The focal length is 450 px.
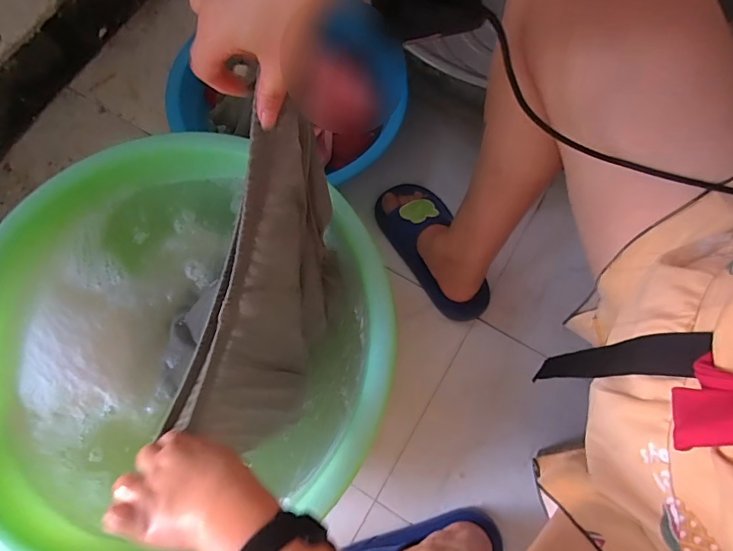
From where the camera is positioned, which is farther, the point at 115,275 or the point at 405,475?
the point at 405,475

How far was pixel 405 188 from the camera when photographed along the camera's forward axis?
729 mm

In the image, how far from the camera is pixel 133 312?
1.779 feet

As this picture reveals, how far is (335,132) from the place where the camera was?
74.5 centimetres

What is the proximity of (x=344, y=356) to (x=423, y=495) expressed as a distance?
26.9cm

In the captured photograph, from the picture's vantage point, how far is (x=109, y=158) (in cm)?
55.8

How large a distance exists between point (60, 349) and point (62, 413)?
0.234ft

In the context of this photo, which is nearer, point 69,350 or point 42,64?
point 69,350

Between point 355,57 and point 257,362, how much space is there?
0.44m

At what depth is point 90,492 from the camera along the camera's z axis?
0.48 meters

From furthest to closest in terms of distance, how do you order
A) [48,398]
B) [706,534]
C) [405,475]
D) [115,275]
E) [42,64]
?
1. [42,64]
2. [405,475]
3. [115,275]
4. [48,398]
5. [706,534]

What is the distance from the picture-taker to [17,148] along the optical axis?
2.667 ft

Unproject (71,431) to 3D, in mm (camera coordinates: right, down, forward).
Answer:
(-330, 175, 501)

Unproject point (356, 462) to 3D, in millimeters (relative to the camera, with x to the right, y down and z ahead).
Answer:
(-10, 189, 452)

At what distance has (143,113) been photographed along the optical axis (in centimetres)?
82.4

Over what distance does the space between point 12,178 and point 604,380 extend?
0.97 m

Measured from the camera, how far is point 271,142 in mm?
345

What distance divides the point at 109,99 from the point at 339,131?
17.89 inches

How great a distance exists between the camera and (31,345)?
500 mm

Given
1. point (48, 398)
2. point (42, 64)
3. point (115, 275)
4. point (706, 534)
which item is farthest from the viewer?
point (42, 64)

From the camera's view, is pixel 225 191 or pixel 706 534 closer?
pixel 706 534

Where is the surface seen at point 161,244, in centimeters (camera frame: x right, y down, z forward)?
(-26.0, -3.9, 56.8)

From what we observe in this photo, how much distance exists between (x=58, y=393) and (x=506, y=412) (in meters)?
0.58
